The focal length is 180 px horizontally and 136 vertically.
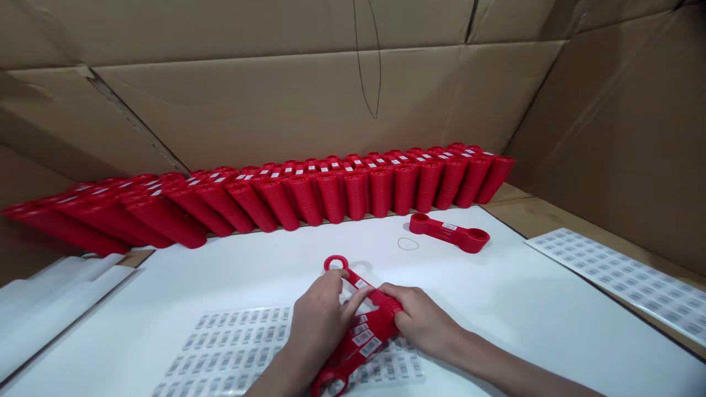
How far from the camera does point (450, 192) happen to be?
0.45m

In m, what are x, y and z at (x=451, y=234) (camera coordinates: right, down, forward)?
(0.192, 0.105, 0.369)

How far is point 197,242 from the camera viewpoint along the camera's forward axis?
0.44 m

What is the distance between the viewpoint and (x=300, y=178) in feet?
1.28

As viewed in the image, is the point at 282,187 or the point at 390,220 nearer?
the point at 282,187

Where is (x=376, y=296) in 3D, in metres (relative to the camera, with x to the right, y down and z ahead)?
(0.023, 0.187, 0.249)

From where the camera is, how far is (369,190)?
43.5cm

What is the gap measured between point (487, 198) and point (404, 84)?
44.0 cm

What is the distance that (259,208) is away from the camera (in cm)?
41.8

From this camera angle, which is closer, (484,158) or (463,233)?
(463,233)

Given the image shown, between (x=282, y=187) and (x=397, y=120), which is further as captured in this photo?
(x=397, y=120)

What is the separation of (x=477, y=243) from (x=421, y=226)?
4.21 inches

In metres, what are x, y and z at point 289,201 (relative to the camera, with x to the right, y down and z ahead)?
(-0.160, 0.016, 0.410)

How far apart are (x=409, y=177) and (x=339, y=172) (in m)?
0.16

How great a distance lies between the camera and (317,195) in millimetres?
414

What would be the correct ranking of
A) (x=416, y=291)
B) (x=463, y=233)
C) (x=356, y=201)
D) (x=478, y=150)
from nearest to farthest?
(x=416, y=291) → (x=463, y=233) → (x=356, y=201) → (x=478, y=150)

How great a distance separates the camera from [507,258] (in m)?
0.34

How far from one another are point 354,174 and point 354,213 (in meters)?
0.14

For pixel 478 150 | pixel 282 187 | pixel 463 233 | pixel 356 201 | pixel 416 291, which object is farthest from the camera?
pixel 478 150

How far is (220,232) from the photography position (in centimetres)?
45.3

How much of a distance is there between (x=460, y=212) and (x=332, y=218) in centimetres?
34.5

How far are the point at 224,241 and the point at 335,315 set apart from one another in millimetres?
392

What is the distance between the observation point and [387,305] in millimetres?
231
